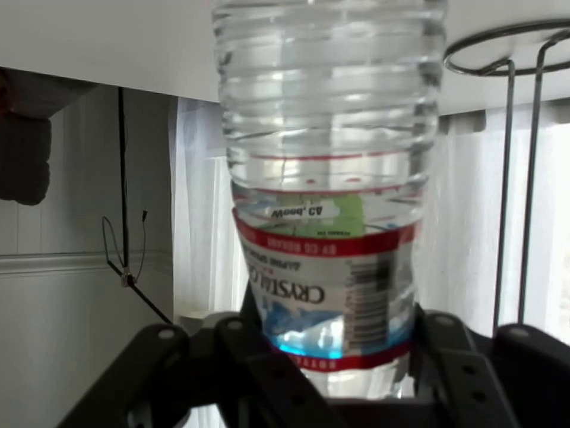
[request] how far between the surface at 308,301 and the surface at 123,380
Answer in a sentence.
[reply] The distance from the surface at 308,301 to the surface at 123,380 is 5.1 cm.
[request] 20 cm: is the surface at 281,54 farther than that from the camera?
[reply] No.
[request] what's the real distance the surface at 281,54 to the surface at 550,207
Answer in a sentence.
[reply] The straight-line distance between the surface at 281,54 and the surface at 550,207 is 67.1 cm.
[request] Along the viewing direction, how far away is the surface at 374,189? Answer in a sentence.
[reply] The distance from the camera to the surface at 374,189 is 11.3 cm.
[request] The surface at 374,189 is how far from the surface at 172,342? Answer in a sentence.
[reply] The surface at 172,342 and the surface at 374,189 sit about 6.3 cm from each other.
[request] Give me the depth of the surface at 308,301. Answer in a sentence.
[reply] Seen from the camera, the surface at 308,301 lies at a depth of 11.8 cm.
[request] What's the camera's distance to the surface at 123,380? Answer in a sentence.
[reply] The camera sees the surface at 123,380 at a depth of 8.7 cm.
